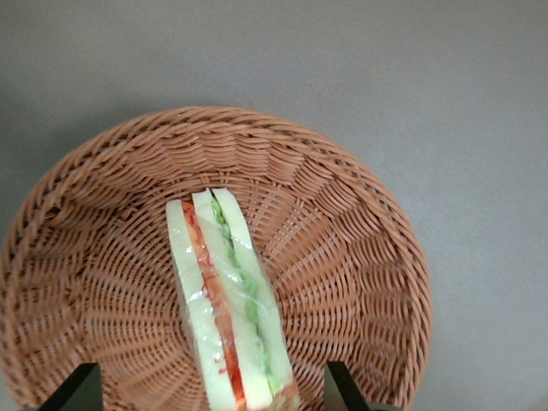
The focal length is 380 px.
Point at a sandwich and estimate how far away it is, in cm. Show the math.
Position in the image: (226, 295)
Endpoints: (186, 323), (274, 297)
Size in the image = √((274 - 186)² + (323 - 297)²) = 92 px
True size ≈ 5.5 cm
Distance from the camera = focal length · true size / size in the image = 380 · 5.5 / 92 = 22.7 cm
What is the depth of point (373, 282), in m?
0.283
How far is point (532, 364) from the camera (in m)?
0.328
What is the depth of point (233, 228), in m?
0.246
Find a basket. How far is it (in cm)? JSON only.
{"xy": [84, 291], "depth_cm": 29.6}
